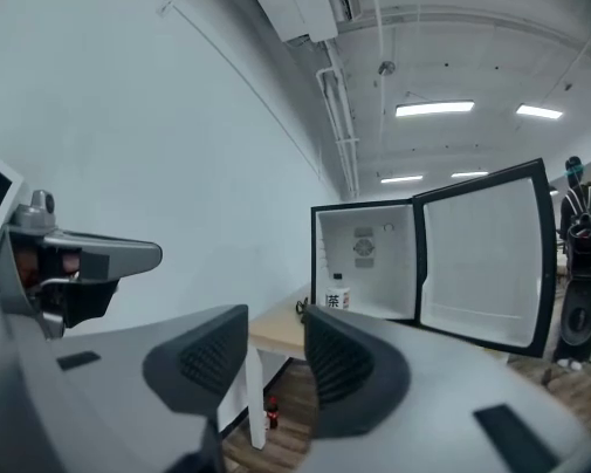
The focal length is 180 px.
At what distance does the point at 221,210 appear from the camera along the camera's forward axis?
2.517 ft

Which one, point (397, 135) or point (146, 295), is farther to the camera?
point (397, 135)

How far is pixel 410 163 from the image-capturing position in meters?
4.381

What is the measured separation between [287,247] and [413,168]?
16.088 feet

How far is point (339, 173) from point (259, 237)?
402.5cm

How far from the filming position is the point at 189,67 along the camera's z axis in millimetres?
492

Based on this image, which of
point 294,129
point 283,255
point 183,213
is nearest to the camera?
point 183,213

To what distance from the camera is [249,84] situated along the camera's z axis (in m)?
0.929

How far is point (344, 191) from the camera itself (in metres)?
5.063

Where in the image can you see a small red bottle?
(270, 411)

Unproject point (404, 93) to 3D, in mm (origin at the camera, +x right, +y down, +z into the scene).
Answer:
(1938, -2342, 2233)

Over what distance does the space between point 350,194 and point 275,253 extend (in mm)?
4388

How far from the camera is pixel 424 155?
3.948 meters

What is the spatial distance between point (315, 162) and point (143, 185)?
239.6 cm

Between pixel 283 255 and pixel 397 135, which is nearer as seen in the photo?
pixel 283 255

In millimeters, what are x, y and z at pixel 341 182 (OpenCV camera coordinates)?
(1295, -1495, 4762)

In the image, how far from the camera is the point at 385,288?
2.625 ft

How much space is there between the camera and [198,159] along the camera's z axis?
62.1 cm
